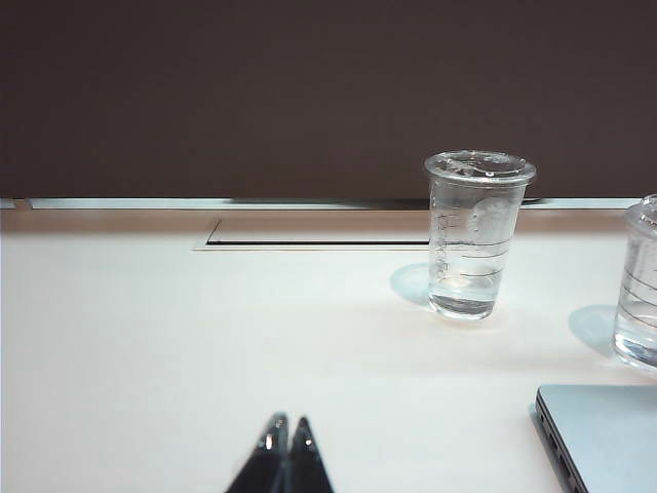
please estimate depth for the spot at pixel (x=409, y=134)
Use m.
Approximately 0.666 m.

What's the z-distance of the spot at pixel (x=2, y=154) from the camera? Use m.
Around 0.666 m.

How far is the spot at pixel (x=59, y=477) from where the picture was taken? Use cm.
About 28.9 cm.

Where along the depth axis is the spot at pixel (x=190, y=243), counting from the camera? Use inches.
24.2 in or so.

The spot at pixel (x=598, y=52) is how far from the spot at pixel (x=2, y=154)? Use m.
Straight line: 0.835 m.

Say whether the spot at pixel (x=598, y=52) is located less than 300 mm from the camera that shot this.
no

